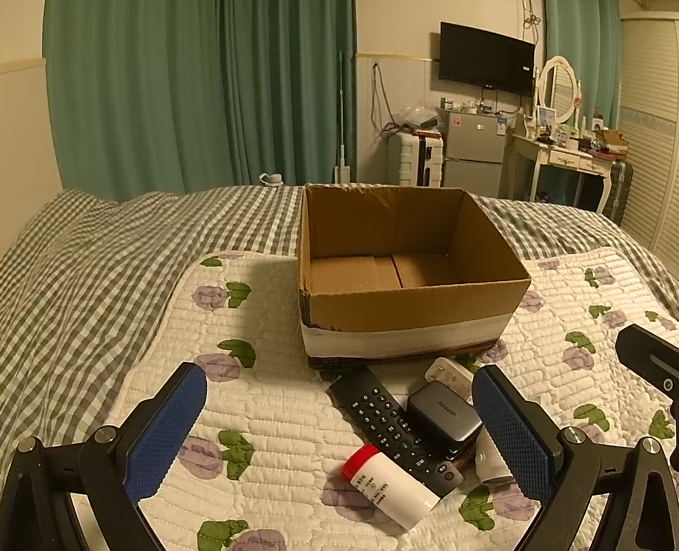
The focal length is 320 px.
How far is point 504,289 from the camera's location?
0.878 feet

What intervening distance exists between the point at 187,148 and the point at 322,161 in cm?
103.6

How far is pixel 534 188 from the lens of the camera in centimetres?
176.1

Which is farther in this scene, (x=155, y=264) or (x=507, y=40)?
(x=507, y=40)

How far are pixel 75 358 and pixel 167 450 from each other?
27.3cm

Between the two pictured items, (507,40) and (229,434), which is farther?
(507,40)

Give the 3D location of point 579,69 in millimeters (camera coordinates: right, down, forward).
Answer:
(1813, -1553, 1552)

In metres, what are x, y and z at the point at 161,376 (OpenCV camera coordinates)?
(-0.170, 0.097, 0.265)

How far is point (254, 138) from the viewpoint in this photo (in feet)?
7.081

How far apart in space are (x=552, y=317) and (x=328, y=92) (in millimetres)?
2145

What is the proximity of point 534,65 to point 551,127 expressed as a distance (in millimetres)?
485

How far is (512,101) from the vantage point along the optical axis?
1.856 metres

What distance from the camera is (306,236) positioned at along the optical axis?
0.352 meters

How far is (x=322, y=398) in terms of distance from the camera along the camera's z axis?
0.950 ft

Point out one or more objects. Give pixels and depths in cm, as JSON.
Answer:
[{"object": "white red-capped bottle", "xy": [390, 488], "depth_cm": 19.4}, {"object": "black remote", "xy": [393, 426], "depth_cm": 25.6}, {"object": "grey checked bedspread", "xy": [61, 283], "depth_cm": 35.1}, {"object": "dark grey charger", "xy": [445, 417], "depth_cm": 24.3}, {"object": "white plug adapter", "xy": [448, 371], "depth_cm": 28.7}]

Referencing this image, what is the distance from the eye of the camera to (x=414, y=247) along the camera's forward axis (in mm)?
451

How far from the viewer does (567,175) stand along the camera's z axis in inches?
77.82

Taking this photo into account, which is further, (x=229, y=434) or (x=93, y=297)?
(x=93, y=297)
